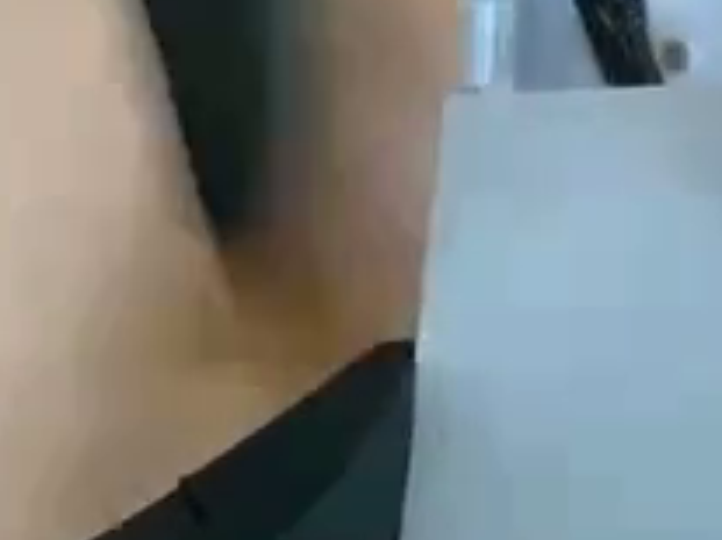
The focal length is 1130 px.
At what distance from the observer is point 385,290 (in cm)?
16.5

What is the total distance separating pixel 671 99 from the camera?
0.106 m

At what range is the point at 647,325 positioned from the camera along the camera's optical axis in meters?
0.094

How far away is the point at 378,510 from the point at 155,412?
0.081m

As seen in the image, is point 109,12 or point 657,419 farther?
point 109,12

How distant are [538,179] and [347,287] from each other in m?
0.066

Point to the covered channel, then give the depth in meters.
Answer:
[695, 384], 0.090 meters

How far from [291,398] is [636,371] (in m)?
0.076

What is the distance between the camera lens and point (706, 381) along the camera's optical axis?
3.53 inches

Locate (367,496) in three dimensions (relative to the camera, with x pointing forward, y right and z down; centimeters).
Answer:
(8.3, 0.1, 1.6)

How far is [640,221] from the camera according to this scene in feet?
0.326

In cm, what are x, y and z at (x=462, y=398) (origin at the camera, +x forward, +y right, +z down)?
(9.3, 0.9, 1.0)

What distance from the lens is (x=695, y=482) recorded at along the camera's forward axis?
86 mm

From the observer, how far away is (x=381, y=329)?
0.530 feet

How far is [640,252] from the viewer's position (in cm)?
9.8
